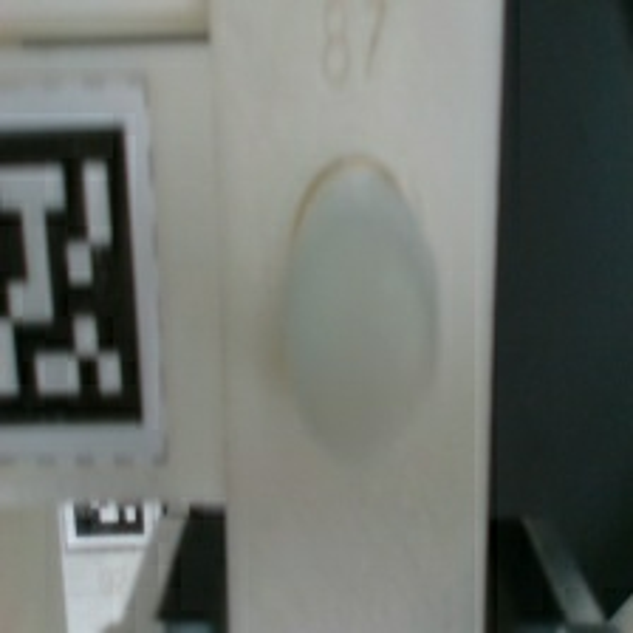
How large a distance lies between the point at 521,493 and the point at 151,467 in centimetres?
14.1

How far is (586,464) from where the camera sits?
0.515 ft

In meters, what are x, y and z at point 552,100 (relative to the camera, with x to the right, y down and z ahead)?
(0.073, -0.037, 0.141)

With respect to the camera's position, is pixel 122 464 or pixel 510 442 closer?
pixel 122 464

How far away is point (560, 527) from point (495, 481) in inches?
1.01

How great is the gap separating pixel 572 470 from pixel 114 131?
0.527ft

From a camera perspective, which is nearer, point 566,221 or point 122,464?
point 122,464

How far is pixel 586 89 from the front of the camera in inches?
5.51

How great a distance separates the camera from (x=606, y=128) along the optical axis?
0.141 m

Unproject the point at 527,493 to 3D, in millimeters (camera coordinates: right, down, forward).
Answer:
(73, 36, 159)

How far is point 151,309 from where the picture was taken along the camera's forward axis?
5.2 centimetres

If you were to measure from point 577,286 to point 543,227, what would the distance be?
17 millimetres

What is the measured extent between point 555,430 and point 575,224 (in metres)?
0.040

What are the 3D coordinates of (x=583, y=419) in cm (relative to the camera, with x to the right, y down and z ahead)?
(9.1, 2.1, 15.5)

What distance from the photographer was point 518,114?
14.2cm

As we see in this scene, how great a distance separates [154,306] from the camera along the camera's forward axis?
0.052m

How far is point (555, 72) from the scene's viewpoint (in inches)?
5.49

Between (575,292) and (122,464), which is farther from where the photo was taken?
(575,292)

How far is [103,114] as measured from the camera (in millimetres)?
49

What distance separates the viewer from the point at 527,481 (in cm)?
15.9
